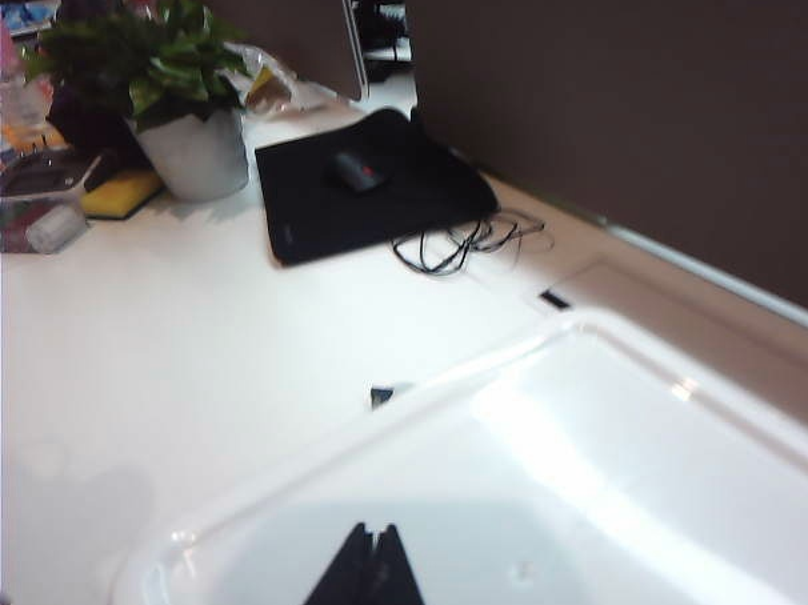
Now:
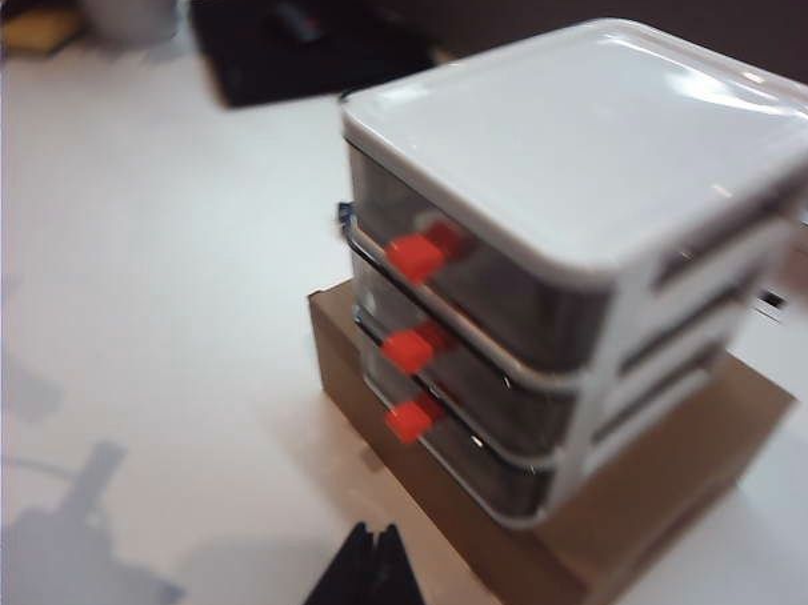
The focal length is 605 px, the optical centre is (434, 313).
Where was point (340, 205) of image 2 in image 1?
[373, 392]
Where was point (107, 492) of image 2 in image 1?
out of view
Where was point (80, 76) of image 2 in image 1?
[149, 239]
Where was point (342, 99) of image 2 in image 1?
[395, 250]
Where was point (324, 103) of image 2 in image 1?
[378, 254]
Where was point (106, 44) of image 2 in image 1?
[178, 203]
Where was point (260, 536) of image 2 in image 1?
out of view
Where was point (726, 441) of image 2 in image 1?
out of view
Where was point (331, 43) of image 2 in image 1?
[388, 187]
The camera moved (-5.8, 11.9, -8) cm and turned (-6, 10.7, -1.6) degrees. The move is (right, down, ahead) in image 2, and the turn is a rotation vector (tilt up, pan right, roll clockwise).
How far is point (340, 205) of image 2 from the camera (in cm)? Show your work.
Match in image 1: (373, 392)
Lens distortion: small
Corrected for the turn = (373, 392) rotated by (6, -10.7, 1.6) degrees = (255, 326)
Parallax in y = 326 - 205 = 121 px
Pixels from centre = 326 - 313 = 13 px
Depth = (focal length * move down - pixels from centre * move ahead) / parallax = (605 * 11.9 - 13 * (-8)) / 121 = (7199.5 - (-104)) / 121 = 7303.5 / 121 = 60.4 cm
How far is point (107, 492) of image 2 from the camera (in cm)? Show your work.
Match in image 1: out of view, so can't triangulate
Estimated depth ≈ 38.3 cm
